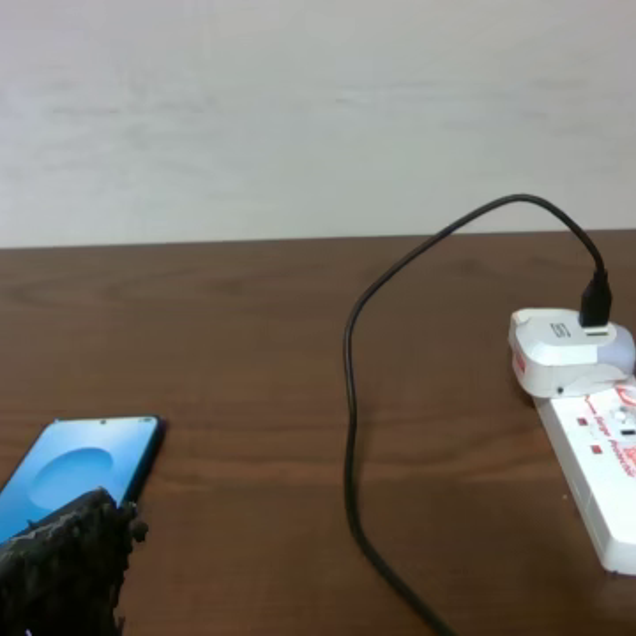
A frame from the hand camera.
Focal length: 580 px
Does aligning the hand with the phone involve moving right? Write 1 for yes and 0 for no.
0

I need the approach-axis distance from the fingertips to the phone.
~19.0cm.

